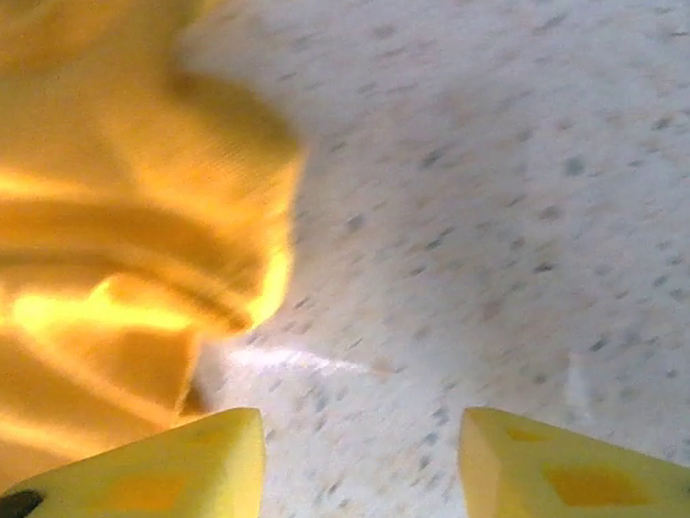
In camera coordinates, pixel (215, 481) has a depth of 7.0 cm.
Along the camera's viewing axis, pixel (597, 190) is 10.7 cm out.
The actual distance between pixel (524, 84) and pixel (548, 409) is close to 7.0 cm.
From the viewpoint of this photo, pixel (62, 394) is 13.9 cm away.
